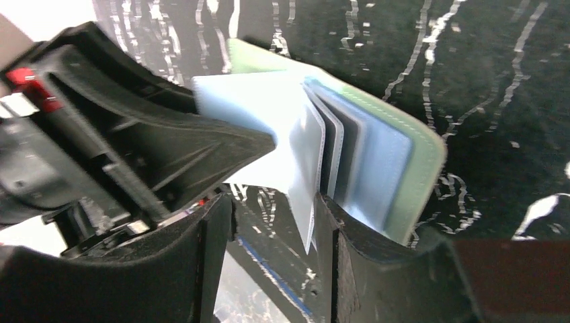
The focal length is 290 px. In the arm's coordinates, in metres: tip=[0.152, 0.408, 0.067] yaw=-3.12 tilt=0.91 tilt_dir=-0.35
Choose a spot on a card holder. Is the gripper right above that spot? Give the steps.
Card holder: at (254, 60)
Going straight down, the gripper lands at: (302, 181)
Error right in the image ≈ -0.070 m
Error up in the image ≈ 0.049 m
Image right, in the arm's axes = (cos(yaw), sin(yaw)) = (cos(-3.12), sin(-3.12)) = (-1.000, -0.022)
Image up, in the arm's axes = (-sin(yaw), cos(yaw)) = (0.022, -1.000)
Move = error right · image right + error up · image up = -0.070 · (-1.000, -0.022) + 0.049 · (0.022, -1.000) = (0.071, -0.047) m
New position = tip + move = (0.152, 0.408) + (0.071, -0.047) = (0.223, 0.361) m
Length of the move = √(0.071² + (-0.047)²) = 0.085 m
Lined up (within 0.02 m)? 0.085 ≥ 0.02, so no
